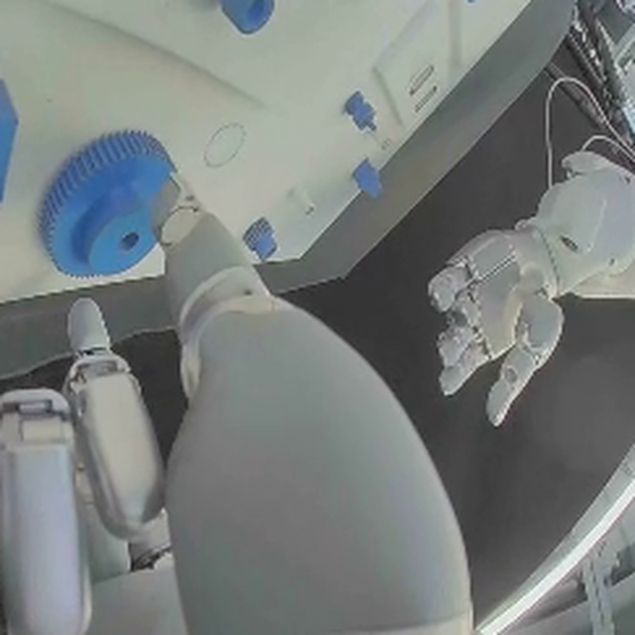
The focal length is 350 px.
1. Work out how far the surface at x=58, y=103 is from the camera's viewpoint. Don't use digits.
Seventy-eight millimetres
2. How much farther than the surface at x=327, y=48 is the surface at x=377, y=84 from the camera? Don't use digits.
Seventy-seven millimetres
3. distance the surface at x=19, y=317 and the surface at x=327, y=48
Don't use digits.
One hundred eighty-seven millimetres
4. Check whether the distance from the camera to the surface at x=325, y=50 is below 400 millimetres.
Yes
